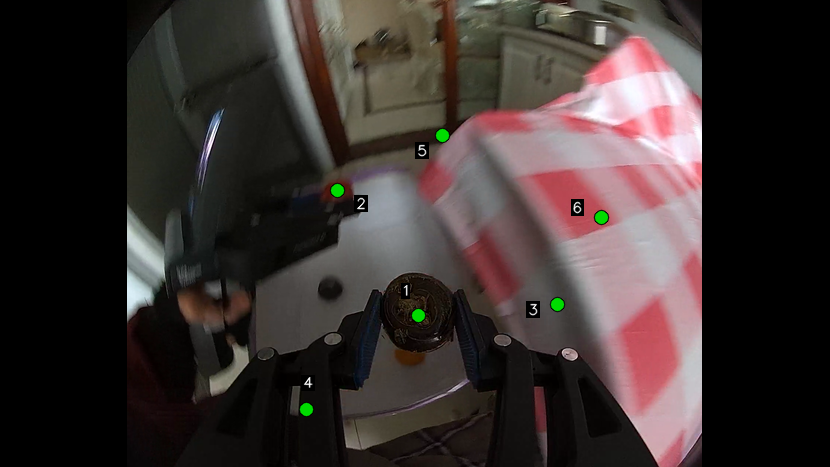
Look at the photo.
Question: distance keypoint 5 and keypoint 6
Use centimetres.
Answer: approx. 153.8 cm

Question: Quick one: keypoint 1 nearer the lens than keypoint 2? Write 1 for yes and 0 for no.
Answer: 1

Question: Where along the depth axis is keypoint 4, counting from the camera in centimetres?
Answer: approx. 4.2 cm

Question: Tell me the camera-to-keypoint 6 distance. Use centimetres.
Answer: approx. 11.5 cm

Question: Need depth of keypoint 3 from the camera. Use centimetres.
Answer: approx. 11.0 cm

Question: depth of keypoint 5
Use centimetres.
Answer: approx. 149.4 cm

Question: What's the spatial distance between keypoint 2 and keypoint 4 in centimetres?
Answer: approx. 19.0 cm

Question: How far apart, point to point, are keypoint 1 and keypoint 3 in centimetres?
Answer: approx. 8.3 cm

